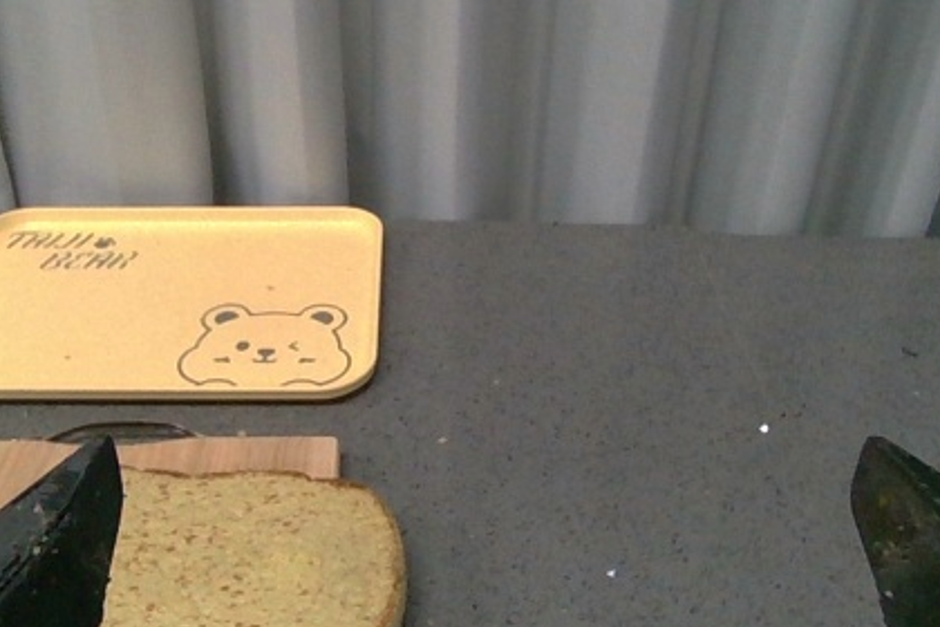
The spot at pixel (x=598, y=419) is 0.0 cm above the table.
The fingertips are 26.6 cm off the table.
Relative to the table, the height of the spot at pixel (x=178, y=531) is 3.1 cm.
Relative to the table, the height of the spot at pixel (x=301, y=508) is 3.2 cm.
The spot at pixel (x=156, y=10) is 17.3 cm above the table.
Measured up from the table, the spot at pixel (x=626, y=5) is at 17.5 cm.
